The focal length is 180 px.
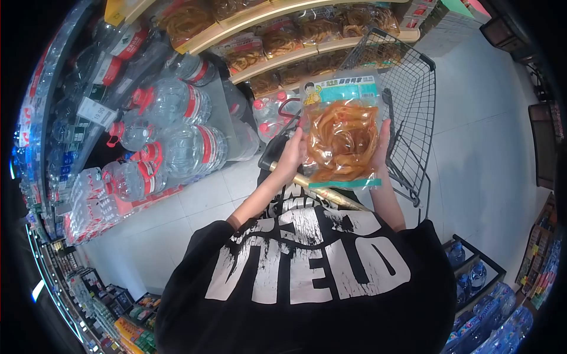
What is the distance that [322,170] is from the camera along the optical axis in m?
0.41

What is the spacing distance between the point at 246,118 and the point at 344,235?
4.079ft

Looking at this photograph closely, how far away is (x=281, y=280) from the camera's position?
214mm

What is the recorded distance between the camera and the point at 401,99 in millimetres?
795

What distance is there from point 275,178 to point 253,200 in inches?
2.59

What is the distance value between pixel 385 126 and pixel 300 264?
28.9 centimetres

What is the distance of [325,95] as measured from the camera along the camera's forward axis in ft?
1.14

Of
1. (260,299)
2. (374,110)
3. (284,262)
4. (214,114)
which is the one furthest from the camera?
(214,114)

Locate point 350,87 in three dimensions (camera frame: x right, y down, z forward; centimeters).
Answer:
(12.2, -19.8, 32.2)

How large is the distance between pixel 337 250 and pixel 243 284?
152 mm

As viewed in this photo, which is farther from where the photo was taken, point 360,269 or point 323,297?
point 360,269

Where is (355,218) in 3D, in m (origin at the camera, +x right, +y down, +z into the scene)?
(0.125, 0.066, 0.333)

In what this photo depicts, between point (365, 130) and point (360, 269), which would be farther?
point (365, 130)

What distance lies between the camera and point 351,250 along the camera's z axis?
0.832 feet

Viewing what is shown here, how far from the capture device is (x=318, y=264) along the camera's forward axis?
0.826 ft

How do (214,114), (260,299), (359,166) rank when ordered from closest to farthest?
1. (260,299)
2. (359,166)
3. (214,114)

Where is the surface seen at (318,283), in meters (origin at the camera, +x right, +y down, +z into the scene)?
(0.036, 0.129, 0.211)

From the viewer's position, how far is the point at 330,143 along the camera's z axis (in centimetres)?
37.4

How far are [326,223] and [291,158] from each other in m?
0.15

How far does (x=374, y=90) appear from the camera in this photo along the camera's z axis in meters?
0.30

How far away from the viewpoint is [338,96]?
33.9 cm

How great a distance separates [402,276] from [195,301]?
0.854 feet

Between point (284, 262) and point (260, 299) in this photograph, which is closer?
point (260, 299)
